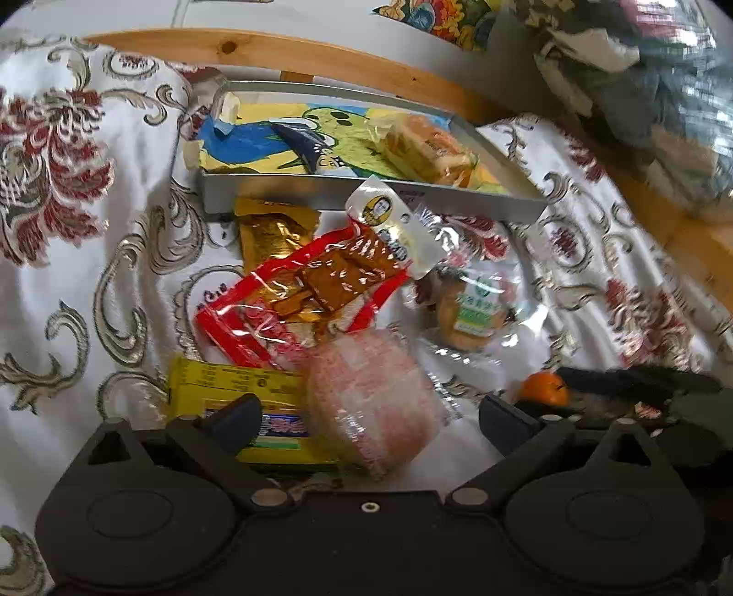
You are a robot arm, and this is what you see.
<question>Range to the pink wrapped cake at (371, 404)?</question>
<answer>6.1 in</answer>
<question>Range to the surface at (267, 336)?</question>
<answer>7.2 in</answer>
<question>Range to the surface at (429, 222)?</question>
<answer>10.0 in</answer>
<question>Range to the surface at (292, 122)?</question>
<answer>13.7 in</answer>
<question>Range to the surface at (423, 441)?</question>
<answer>6.5 in</answer>
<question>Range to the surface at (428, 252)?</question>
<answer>9.8 in</answer>
